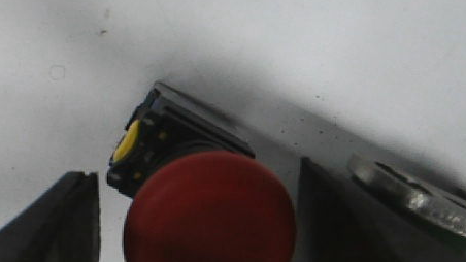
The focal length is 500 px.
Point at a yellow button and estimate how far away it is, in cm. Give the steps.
Pixel: (129, 140)
Edge pixels: (116, 161), (140, 121)
Size in pixels = sqrt((140 - 116)^2 + (161 - 121)^2) = 47 px
True size ≈ 1.3 cm
Depth = focal length * true size / size in pixels = 500 * 1.3 / 47 = 13.8 cm
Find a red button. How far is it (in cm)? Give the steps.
Pixel: (209, 230)
Edge pixels: (124, 234), (295, 234)
Size in pixels = 295 - 124 = 171 px
True size ≈ 3.8 cm
Depth = focal length * true size / size in pixels = 500 * 3.8 / 171 = 11.1 cm
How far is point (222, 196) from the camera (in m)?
0.107
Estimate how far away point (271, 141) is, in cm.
18.8
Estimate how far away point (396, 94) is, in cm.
19.2
